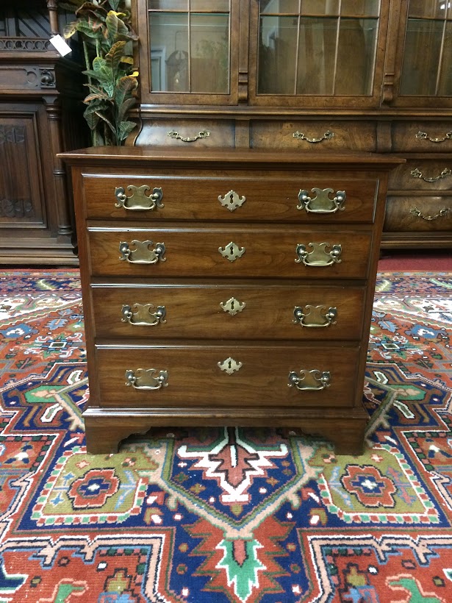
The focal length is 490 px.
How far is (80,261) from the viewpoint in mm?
1312

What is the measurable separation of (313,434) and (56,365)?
3.61 ft

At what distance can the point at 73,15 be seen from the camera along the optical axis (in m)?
3.44

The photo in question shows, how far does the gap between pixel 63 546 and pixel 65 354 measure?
1.09 meters

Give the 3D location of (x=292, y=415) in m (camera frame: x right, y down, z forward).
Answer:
(0.19, 0.33, 1.44)

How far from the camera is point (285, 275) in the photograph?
4.34 feet

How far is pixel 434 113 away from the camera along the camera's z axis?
126 inches

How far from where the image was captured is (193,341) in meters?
1.38

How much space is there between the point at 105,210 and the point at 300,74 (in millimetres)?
2364

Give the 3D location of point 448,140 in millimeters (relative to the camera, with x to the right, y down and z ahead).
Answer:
(1486, -1076, 3268)

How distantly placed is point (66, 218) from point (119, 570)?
101 inches

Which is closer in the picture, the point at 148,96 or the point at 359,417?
the point at 359,417

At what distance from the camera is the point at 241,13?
2.96 meters

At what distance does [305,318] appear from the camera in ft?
4.44

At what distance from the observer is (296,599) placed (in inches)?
39.6

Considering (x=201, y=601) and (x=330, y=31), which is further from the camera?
(x=330, y=31)

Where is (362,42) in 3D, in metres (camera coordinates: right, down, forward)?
(0.87, -1.66, 3.13)

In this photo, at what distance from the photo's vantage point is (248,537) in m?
1.17

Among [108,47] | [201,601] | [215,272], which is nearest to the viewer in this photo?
[201,601]

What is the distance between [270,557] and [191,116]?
8.73 ft

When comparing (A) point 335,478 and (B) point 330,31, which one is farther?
(B) point 330,31

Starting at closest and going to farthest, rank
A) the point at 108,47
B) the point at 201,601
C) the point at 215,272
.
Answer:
the point at 201,601, the point at 215,272, the point at 108,47

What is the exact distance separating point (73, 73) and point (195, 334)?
8.48 ft
